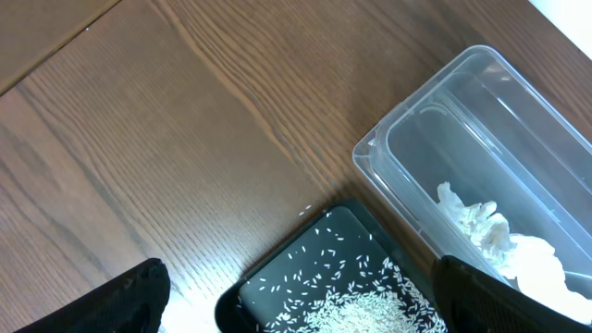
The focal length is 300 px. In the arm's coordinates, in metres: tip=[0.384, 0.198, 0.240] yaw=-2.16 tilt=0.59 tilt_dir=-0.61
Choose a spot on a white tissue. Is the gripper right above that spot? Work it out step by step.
White tissue: at (519, 253)
Where the gripper would land: (292, 225)
Offset right in the picture ≈ 0.227 m
Offset up in the picture ≈ -0.024 m
Picture right, in the arm's axes = (cos(yaw), sin(yaw)) = (cos(-2.16), sin(-2.16)) = (-0.556, -0.831)
Picture up, in the arm's axes = (-sin(yaw), cos(yaw)) = (0.831, -0.556)
Move = offset right × picture right + offset up × picture up = 0.227 × (-0.556, -0.831) + (-0.024) × (0.831, -0.556) = (-0.146, -0.175) m
Target = tip + move = (0.384, 0.198) + (-0.146, -0.175) = (0.238, 0.023) m
Distance to move = √((-0.146)² + (-0.175)²) = 0.228 m
Lined up (within 0.02 m)? 0.228 ≥ 0.02, so no
